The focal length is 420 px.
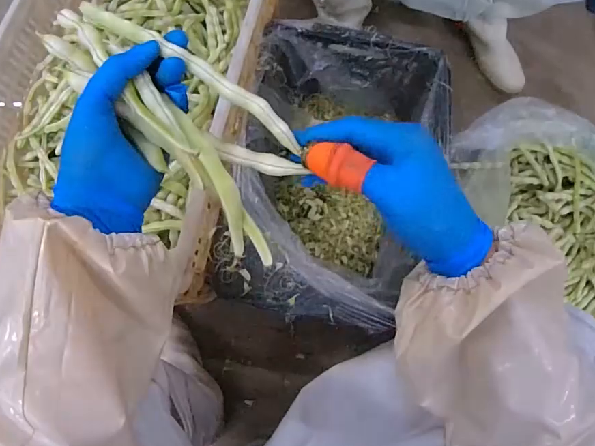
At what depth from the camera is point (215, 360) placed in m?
0.70

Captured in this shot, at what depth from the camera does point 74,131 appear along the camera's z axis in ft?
0.73

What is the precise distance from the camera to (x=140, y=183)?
0.808 ft

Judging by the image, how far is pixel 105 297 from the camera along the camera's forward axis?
0.777 feet

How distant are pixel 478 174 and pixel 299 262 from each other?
37.0cm

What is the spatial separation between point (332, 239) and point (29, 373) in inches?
19.91

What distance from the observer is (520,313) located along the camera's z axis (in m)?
0.24

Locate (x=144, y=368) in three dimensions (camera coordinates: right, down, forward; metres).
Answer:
(-0.114, 0.109, 0.286)

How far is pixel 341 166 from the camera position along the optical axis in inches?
10.34

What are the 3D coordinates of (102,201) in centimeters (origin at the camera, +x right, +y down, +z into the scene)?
(-11.5, -1.5, 23.0)

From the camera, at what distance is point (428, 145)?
10.44 inches

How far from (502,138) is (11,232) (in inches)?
27.43

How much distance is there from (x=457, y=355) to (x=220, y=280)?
1.035 feet

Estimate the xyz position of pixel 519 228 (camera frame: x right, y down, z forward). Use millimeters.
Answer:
(154, 0, 262)

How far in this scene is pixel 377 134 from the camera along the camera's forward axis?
26.9cm

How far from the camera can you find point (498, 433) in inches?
9.69
